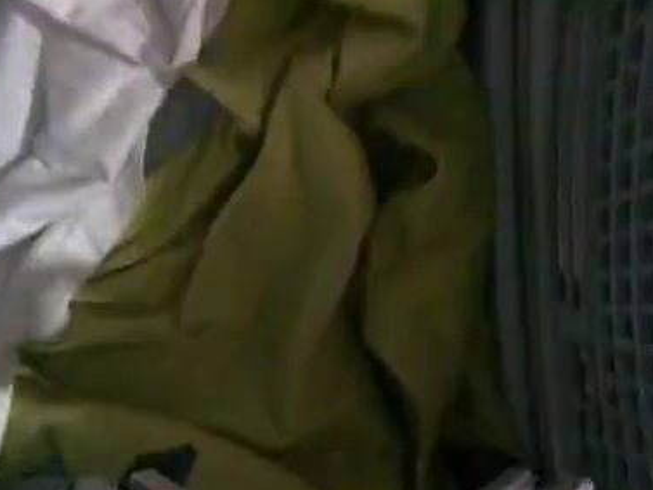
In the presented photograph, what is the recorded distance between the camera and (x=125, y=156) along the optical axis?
0.304 meters

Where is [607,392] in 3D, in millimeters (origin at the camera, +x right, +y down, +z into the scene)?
(93, 49, 194)

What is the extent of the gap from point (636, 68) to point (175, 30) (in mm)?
189

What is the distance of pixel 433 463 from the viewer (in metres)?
0.265

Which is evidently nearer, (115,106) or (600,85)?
(600,85)

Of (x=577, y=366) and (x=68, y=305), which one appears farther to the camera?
(x=68, y=305)

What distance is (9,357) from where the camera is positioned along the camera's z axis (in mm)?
299

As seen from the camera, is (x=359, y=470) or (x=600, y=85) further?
(x=359, y=470)

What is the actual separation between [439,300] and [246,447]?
123 millimetres

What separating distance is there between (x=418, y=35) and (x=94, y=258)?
20.3 cm

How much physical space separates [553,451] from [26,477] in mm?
270

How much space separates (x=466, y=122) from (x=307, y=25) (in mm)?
85

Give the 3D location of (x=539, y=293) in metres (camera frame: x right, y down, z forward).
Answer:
(0.084, 0.019, 0.231)

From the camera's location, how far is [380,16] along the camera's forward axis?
0.246 metres

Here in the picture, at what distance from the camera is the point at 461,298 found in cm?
25.5

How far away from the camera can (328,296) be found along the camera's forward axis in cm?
27.2

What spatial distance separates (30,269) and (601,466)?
0.285 meters

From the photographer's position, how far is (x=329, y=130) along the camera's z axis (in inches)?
10.29

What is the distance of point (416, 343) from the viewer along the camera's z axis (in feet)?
0.839

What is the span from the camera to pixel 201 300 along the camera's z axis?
0.302m

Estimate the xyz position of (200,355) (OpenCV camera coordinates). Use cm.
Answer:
(-6.9, 6.0, 30.3)
